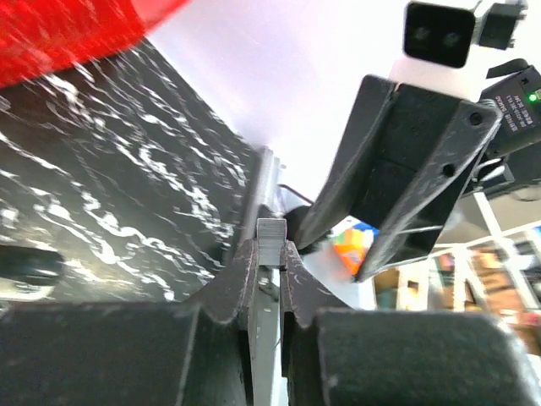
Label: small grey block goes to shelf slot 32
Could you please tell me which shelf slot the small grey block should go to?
Slot 32
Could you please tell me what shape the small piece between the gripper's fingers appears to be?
A small rectangular block
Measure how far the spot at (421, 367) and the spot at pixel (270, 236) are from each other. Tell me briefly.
About 117 mm, straight-line.
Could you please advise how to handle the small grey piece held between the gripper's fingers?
Keep a steady, gentle grip on it so that it doesn't slip out.
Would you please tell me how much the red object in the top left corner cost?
I'm sorry, but the photo can't tell me what the red object cost.
